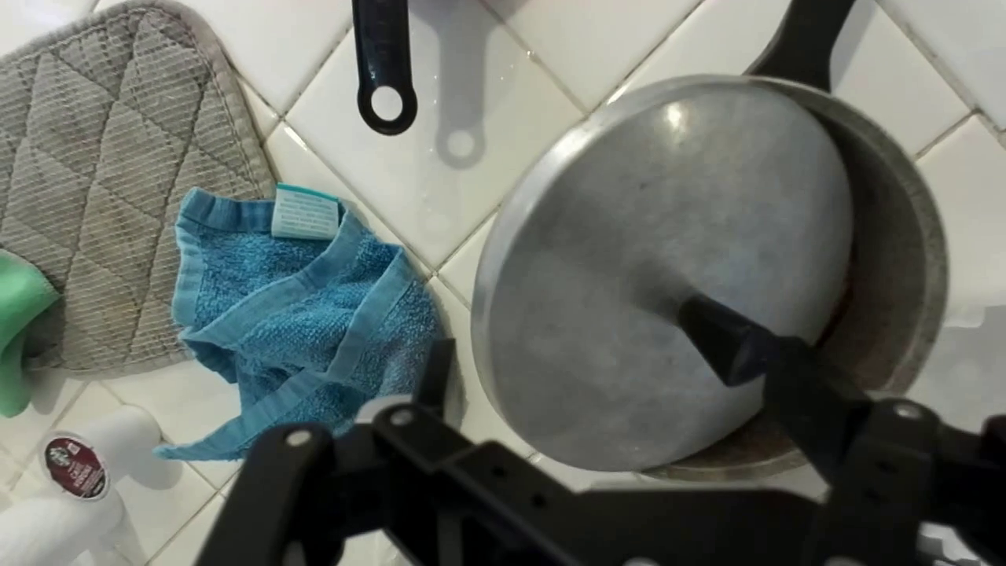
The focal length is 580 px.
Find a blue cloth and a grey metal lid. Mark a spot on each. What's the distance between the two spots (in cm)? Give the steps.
Blue cloth: at (305, 313), depth ~ 27.7 cm
Grey metal lid: at (682, 197), depth ~ 18.8 cm
Offset in the image plane ~ 16.0 cm
Depth offset = 27.7 - 18.8 = 8.9 cm
Straight-line distance = sqrt(offset in the image plane**2 + depth offset**2) = sqrt(16.0**2 + 8.9**2) = 18.3 cm
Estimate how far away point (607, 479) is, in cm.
32.0
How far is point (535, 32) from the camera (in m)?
0.261
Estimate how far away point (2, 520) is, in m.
0.344
